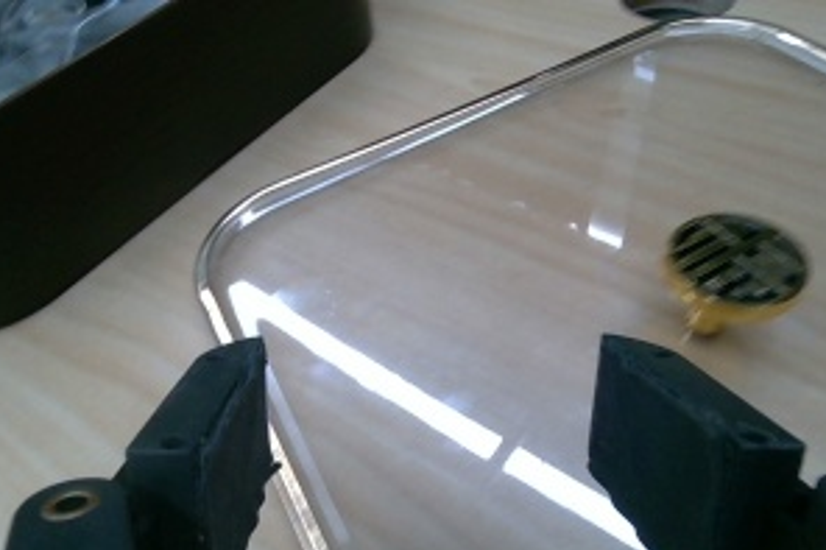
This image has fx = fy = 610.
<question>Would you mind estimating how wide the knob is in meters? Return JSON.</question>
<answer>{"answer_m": 0.032}</answer>
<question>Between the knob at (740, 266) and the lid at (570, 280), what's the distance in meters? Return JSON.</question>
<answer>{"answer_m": 0.050}</answer>
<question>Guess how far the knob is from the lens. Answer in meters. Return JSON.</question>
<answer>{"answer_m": 0.148}</answer>
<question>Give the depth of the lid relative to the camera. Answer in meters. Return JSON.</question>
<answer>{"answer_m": 0.189}</answer>
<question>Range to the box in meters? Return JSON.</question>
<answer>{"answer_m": 0.195}</answer>
